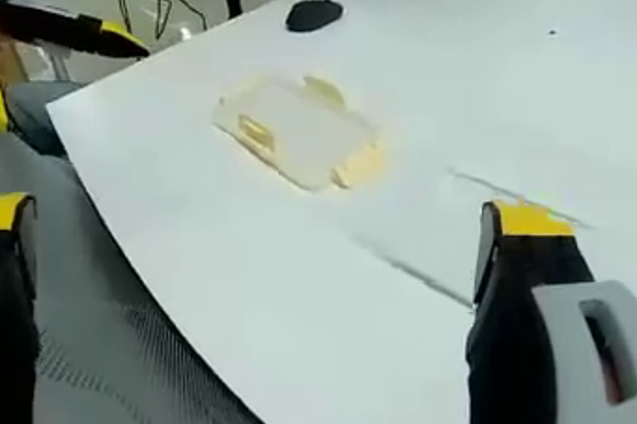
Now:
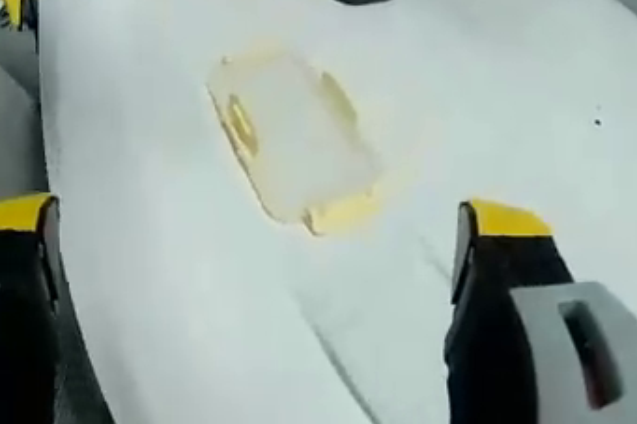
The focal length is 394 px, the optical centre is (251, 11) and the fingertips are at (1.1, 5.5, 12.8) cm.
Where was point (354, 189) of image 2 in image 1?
[359, 146]
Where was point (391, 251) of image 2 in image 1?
[412, 177]
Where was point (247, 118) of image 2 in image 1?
[259, 125]
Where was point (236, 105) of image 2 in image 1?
[246, 120]
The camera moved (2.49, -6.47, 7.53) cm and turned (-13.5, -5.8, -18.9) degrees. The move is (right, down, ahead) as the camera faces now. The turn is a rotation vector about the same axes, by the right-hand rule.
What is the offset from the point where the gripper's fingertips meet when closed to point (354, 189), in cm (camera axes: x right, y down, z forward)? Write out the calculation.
Same point in image 1: (359, 146)
Lens distortion: noticeable, but triangulation still works here
Corrected for the turn = (359, 146) rotated by (13.5, 5.8, 18.9) degrees = (361, 85)
Disparity in y = 85 - 189 = -104 px
Pixels from centre = 85 - 11 = 74 px
Depth = (focal length · move down - pixels from centre · move ahead) / disparity = (394 · (-6.47) - 74 · 7.53) / (-104) = (-2549.18 - 557.22) / (-104) = -3106.4 / (-104) = 29.9 cm
Right of the camera ≈ 8.6 cm
Down from the camera ≈ 14.9 cm
Offset = (right, down, depth) - fingertips = (8.6, 14.9, 29.9) - (1.1, 5.5, 12.8) = (7.5, 9.4, 17.1) cm
If I closed now, would that point be between the fingertips? no
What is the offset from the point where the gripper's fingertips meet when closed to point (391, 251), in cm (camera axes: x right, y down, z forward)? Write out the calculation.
Same point in image 1: (412, 177)
Lens distortion: too large to triangulate
Depth ≈ 24.6 cm
Right of the camera ≈ 10.6 cm
Down from the camera ≈ 18.2 cm
Offset = (right, down, depth) - fingertips = (10.6, 18.2, 24.6) - (1.1, 5.5, 12.8) = (9.5, 12.7, 11.8) cm
If I closed now, would that point be between the fingertips? no
